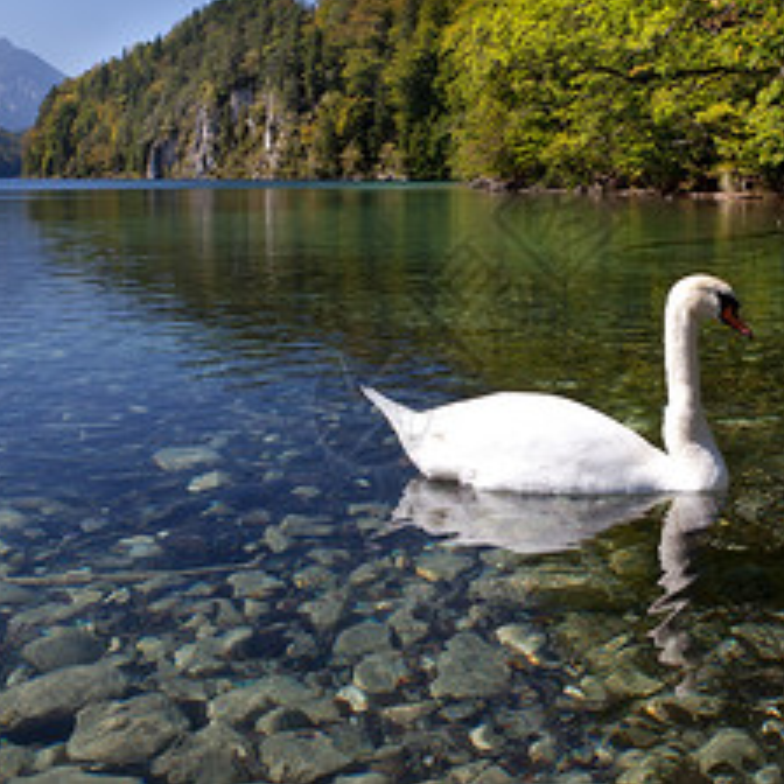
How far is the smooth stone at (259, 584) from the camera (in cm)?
504.7
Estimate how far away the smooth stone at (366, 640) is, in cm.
448.8
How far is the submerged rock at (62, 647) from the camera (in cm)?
441.8
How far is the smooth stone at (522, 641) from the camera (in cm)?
446.9
